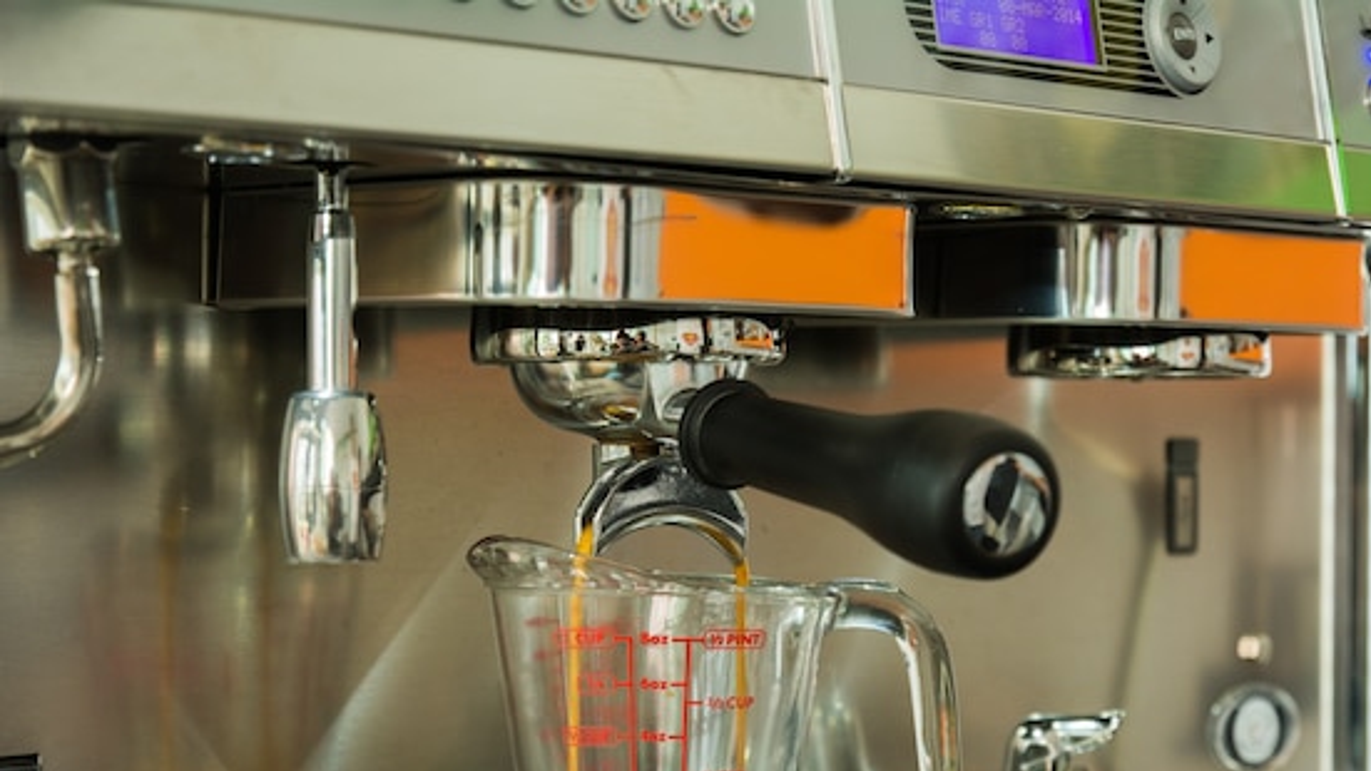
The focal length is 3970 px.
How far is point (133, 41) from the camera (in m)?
0.855
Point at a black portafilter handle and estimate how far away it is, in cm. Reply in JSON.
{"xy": [887, 473], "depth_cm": 91.1}
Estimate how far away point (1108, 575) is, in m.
1.341
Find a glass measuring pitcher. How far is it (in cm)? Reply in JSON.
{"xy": [680, 717], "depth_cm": 99.4}
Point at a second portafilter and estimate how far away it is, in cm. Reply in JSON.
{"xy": [772, 446], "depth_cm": 95.1}
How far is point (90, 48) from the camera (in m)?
0.850
